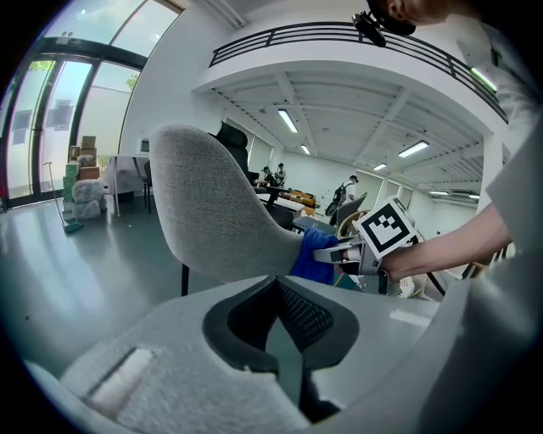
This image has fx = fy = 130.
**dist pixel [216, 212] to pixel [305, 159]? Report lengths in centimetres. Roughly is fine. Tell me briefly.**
distance from pixel [216, 212] to pixel [305, 159] is roughly 539 cm

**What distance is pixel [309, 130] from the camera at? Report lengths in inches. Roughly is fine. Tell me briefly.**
The camera sees pixel [309, 130] at a depth of 136 in.

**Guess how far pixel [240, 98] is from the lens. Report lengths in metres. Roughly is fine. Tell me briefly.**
The distance between the lens and pixel [240, 98] is 2.50 m.

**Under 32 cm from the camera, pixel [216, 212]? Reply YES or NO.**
YES

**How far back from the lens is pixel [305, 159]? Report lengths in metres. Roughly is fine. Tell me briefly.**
Pixel [305, 159] lies at roughly 4.89 m from the camera.

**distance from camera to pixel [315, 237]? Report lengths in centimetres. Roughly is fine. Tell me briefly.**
The estimated depth of pixel [315, 237] from the camera is 25 cm.

